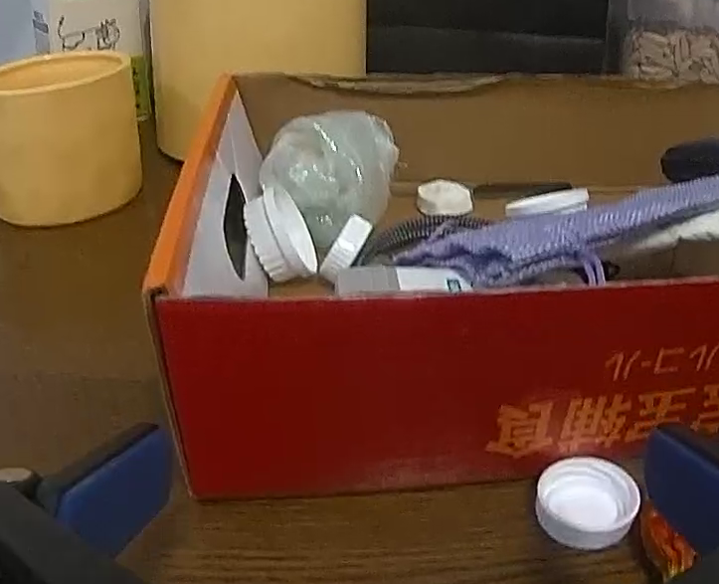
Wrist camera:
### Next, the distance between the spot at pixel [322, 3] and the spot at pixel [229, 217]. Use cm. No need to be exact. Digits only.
19

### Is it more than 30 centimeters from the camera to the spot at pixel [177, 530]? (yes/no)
no

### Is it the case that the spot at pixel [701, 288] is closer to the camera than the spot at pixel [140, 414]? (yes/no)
yes

